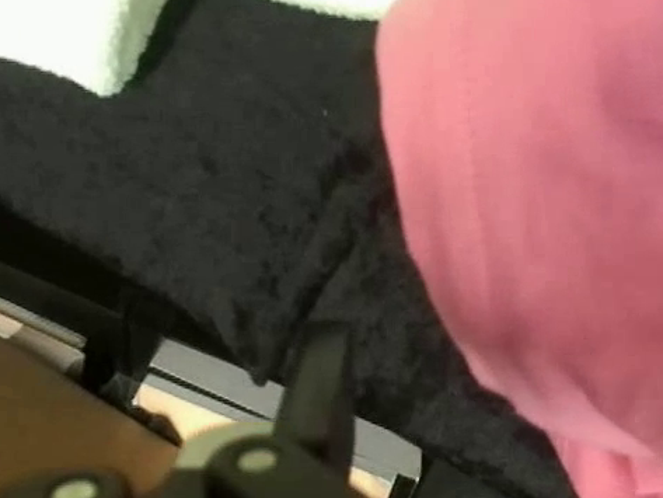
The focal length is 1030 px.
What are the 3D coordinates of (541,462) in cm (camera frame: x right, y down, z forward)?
(5.5, 5.5, 26.5)

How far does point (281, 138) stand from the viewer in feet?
0.792

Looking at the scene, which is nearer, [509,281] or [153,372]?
[509,281]

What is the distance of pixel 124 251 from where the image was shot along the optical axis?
0.272 meters

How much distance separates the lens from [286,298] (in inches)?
10.21

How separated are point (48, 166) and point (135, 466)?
52.7 centimetres

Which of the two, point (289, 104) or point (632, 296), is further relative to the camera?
point (289, 104)

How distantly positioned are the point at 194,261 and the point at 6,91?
6.1 cm

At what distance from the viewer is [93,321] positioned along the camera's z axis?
0.817 metres

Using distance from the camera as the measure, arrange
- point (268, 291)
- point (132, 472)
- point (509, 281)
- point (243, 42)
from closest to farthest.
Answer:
point (509, 281) → point (243, 42) → point (268, 291) → point (132, 472)

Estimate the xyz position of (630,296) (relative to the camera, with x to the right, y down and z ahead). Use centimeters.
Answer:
(4.6, 0.7, 15.6)

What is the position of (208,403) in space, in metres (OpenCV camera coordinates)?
(-0.088, 0.112, 0.767)

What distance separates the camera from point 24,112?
0.856ft

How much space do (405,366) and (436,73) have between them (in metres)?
0.119

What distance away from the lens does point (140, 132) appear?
0.253 meters

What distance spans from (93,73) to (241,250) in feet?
0.193

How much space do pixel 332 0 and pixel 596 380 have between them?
94mm

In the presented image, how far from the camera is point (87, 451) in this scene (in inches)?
29.56

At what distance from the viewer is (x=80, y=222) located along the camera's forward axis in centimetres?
27.2

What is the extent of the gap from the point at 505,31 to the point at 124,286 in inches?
28.09

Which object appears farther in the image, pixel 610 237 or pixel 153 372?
pixel 153 372

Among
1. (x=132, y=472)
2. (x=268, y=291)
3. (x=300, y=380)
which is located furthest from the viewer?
(x=132, y=472)

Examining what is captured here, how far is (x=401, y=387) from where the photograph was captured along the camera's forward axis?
265mm
